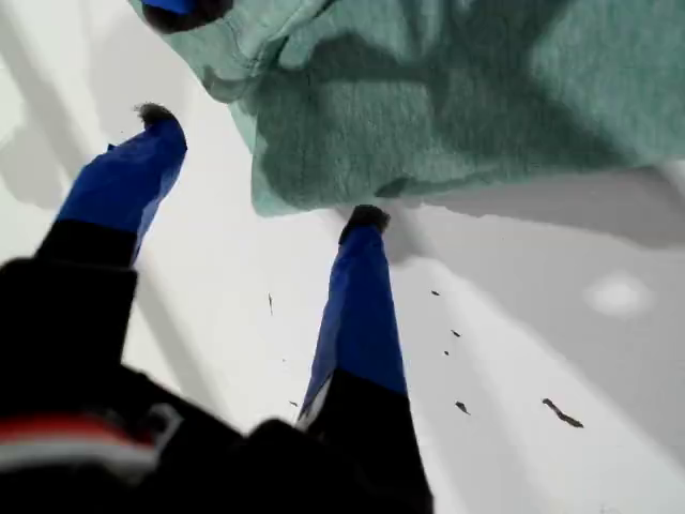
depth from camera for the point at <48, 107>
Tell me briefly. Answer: I'd say 26.1 centimeters.
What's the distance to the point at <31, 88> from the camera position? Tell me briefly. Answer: Approximately 26.2 centimeters.
